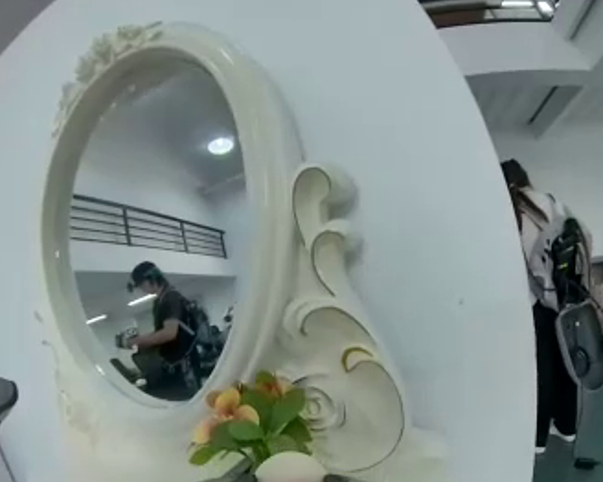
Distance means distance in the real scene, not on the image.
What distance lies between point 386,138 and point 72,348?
56.9cm

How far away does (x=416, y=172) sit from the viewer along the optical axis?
275 mm

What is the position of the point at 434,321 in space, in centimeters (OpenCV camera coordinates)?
(13.1, 7.1, 24.7)

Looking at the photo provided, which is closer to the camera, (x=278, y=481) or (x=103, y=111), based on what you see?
(x=278, y=481)

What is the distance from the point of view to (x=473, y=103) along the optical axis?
28.2cm

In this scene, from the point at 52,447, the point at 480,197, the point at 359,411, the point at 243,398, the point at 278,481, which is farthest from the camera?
the point at 52,447

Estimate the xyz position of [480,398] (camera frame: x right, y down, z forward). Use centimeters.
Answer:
(18.7, 14.6, 22.1)

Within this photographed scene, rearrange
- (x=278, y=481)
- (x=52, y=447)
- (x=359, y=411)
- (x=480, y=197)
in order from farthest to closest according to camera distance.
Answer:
(x=52, y=447) > (x=480, y=197) > (x=359, y=411) > (x=278, y=481)

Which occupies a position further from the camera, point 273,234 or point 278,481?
point 273,234

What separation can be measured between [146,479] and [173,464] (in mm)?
64

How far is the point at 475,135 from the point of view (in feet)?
0.901

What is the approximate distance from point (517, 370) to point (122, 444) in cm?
57.7

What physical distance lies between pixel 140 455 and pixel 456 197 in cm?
55.2

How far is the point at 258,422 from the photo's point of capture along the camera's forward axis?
0.168 metres

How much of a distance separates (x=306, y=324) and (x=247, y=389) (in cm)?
8.2

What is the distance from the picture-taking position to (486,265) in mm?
248

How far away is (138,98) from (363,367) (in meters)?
0.542

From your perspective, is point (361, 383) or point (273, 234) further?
point (273, 234)

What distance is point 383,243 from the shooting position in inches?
10.75

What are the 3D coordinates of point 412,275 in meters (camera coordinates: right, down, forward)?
(0.107, 0.029, 0.259)

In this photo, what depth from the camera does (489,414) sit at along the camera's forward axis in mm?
214

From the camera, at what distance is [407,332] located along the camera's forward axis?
0.829 feet

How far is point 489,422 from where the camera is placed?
0.212 meters
